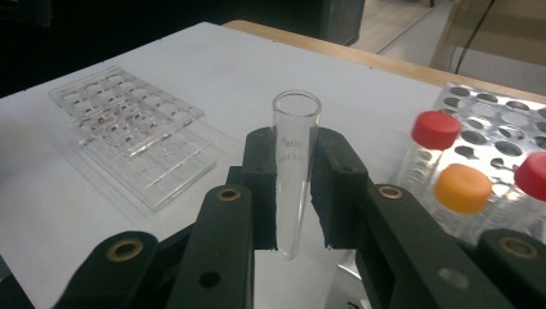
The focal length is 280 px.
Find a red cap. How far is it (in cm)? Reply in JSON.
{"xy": [435, 129], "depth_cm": 13.4}
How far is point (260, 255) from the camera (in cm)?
23.1
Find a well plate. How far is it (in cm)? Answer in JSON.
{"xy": [131, 121], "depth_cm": 25.4}
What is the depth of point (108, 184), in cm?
28.9
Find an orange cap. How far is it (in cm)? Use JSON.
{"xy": [462, 188], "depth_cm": 11.7}
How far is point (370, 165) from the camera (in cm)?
30.3
